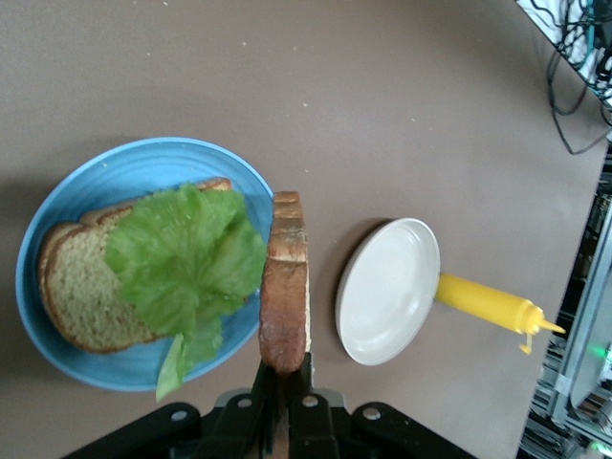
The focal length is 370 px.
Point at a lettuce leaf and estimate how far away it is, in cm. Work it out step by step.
Location: (185, 255)
Endpoints: (162, 192), (220, 345)
Size in the image = √((220 − 162)² + (345 − 192)²) = 164 px
Actual size ≈ 12.9 cm
Distance from the camera = focal length × actual size / size in the image = 370 × 12.9 / 164 = 29.1 cm
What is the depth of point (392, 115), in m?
0.455
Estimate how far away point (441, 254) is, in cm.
61.3
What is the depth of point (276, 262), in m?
0.159
